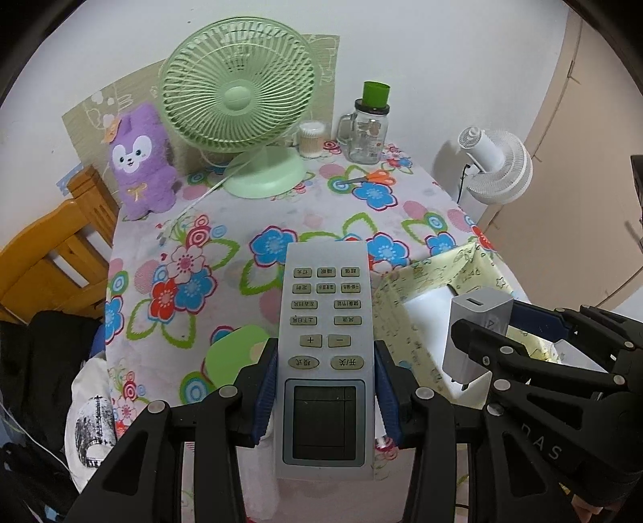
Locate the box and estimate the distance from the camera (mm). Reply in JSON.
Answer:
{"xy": [422, 282], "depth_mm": 276}

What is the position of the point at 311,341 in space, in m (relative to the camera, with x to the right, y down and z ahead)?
(-0.006, 0.027, 0.107)

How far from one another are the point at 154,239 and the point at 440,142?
0.906m

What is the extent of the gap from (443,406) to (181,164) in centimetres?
60.8

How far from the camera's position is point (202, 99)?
215 millimetres

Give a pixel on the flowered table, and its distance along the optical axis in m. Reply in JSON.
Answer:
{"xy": [281, 217], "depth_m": 0.406}

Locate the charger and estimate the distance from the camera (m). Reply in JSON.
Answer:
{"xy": [477, 309], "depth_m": 0.127}

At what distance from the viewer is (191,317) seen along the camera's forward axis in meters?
0.308

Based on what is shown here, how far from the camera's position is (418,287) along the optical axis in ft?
0.926

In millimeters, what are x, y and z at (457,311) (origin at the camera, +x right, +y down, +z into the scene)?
(83, 19, 137)

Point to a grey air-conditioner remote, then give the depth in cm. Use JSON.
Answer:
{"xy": [324, 342], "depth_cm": 10.7}

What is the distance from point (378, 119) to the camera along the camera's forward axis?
0.410 m

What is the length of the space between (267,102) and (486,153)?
26.49 inches

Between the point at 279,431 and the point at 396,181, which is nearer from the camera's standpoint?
the point at 279,431

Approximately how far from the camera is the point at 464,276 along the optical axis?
303 millimetres

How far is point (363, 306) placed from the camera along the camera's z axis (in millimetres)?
114

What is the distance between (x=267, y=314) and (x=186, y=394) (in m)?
0.154

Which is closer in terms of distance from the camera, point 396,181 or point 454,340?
point 454,340

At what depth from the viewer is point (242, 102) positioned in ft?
0.766

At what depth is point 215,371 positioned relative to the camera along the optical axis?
0.268m
